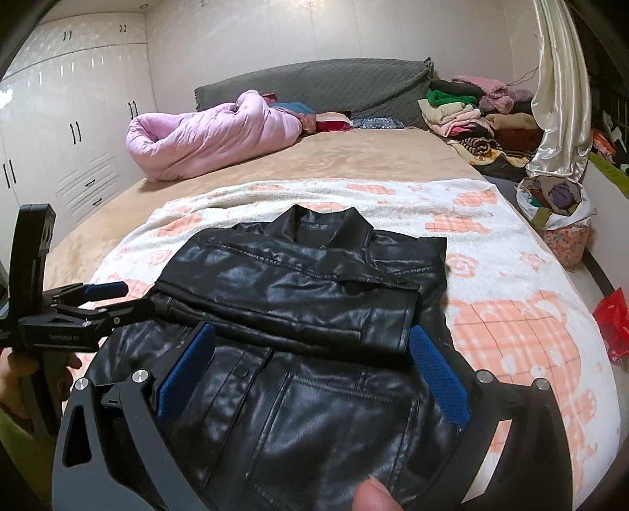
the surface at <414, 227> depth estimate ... 44.7 cm.
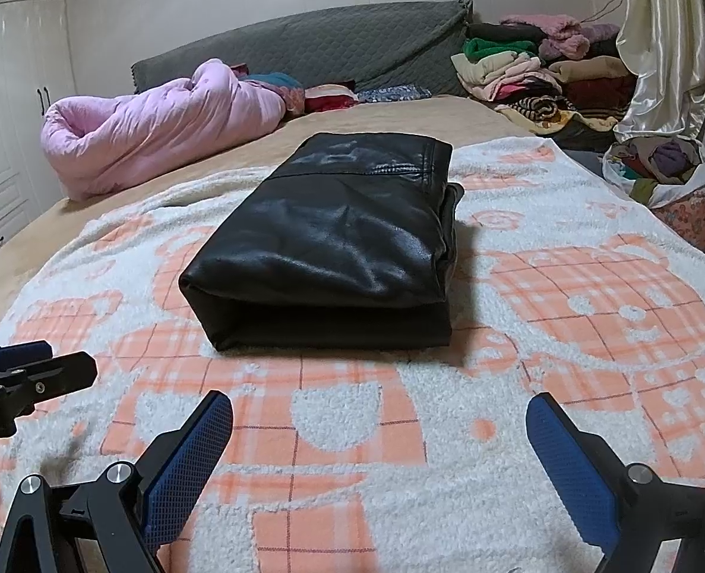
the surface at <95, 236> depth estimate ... 59.2 cm.
